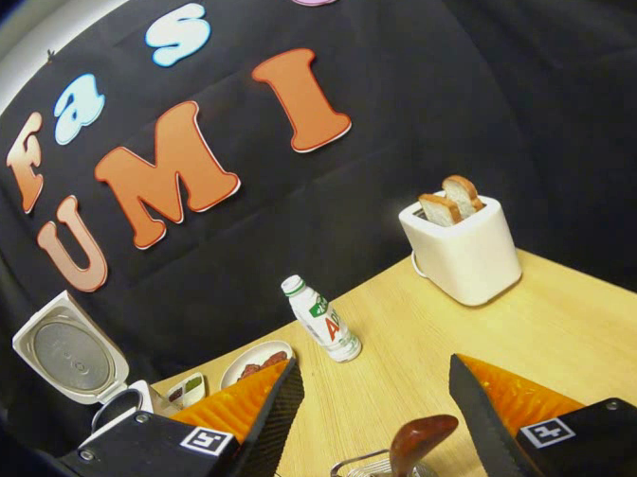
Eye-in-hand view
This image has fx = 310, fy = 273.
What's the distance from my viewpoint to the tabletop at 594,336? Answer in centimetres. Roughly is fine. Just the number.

23

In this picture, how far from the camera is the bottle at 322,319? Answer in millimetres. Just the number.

461

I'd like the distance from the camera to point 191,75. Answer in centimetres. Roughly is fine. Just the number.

63

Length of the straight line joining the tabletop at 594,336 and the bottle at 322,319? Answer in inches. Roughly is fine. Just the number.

15

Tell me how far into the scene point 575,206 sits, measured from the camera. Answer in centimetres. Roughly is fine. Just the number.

61

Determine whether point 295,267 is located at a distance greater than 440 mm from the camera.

yes

